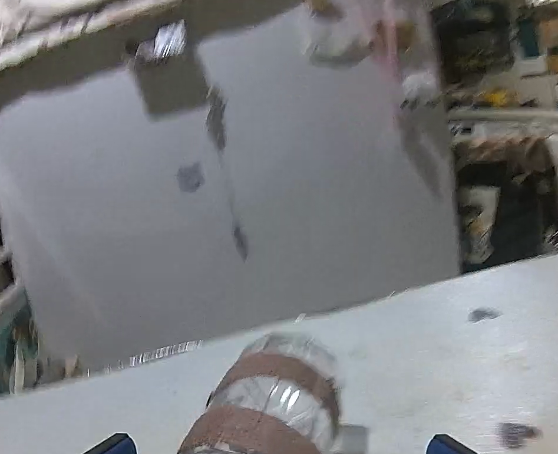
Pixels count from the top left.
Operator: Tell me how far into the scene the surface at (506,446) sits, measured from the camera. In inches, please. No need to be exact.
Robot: 9 in
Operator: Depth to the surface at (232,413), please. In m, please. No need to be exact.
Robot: 0.19 m
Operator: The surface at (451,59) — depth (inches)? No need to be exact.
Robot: 125 in
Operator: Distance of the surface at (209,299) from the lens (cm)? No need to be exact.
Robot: 103 cm
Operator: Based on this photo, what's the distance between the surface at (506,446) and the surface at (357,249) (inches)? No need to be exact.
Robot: 34 in
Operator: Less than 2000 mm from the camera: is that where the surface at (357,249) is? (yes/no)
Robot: Yes
